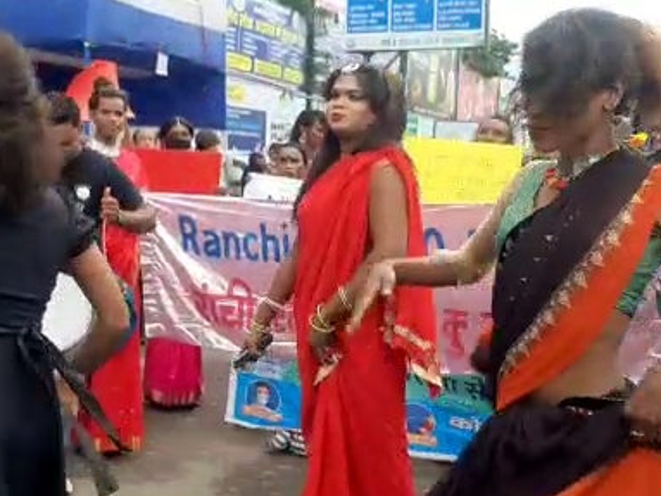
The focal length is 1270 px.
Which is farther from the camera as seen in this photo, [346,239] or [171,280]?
[171,280]

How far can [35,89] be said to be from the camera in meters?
2.43

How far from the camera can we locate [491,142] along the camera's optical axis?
739 centimetres

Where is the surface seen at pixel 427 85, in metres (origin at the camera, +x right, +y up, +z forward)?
(2.69, 4.51, 35.35)

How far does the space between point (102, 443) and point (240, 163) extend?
10770mm

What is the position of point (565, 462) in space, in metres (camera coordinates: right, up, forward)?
(0.40, -0.37, 2.17)

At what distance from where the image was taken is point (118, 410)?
18.5 feet

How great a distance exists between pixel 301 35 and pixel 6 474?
28708mm

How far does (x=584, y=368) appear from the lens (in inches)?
89.5

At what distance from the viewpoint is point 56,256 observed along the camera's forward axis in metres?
2.46

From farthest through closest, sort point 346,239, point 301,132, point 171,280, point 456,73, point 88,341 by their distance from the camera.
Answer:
1. point 456,73
2. point 301,132
3. point 171,280
4. point 346,239
5. point 88,341

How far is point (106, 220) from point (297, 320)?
166cm

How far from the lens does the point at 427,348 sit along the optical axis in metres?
3.77

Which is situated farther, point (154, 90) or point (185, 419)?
point (154, 90)

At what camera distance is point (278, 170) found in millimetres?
8925

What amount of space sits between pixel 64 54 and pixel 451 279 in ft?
19.4

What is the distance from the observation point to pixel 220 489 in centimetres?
524

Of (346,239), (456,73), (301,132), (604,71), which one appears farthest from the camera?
(456,73)

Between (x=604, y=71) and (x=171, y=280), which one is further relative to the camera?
(x=171, y=280)

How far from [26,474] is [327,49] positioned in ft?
103

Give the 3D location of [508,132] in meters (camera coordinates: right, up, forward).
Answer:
(1.03, 0.67, 7.36)

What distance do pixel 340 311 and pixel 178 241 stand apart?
2625 millimetres

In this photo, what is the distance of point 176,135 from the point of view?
943cm
